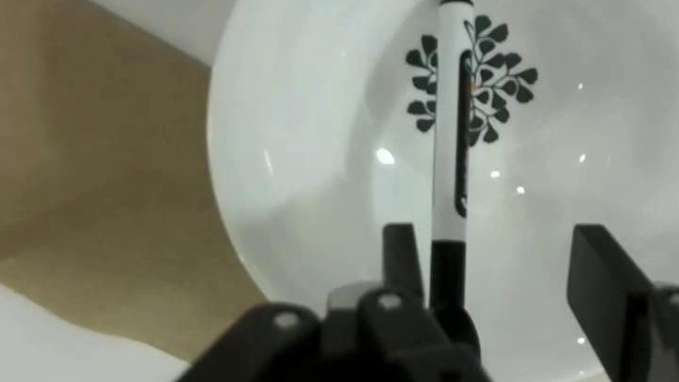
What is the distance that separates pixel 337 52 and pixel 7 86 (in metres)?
0.101

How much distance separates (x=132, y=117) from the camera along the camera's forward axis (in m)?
0.217

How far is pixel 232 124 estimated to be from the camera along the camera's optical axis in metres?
0.158

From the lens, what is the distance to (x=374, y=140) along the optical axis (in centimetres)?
21.6

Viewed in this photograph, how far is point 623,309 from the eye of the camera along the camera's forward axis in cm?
13.2

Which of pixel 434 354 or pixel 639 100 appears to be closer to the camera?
pixel 434 354

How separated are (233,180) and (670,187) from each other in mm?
132

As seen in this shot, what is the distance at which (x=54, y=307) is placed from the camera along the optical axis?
0.803ft

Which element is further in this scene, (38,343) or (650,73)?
(38,343)

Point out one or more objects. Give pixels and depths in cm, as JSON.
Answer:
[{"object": "marker", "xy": [453, 133], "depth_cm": 18.8}]

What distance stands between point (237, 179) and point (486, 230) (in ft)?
0.331

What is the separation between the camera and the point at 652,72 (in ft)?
0.669

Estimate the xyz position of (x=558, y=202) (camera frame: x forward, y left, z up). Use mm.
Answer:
(226, -73, -4)

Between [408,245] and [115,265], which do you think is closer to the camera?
[408,245]

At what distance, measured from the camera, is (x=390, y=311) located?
0.402 feet

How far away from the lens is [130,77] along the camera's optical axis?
0.212 meters

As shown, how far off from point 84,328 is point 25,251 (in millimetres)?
36

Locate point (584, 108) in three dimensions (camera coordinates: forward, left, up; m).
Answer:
(0.222, -0.080, 0.027)
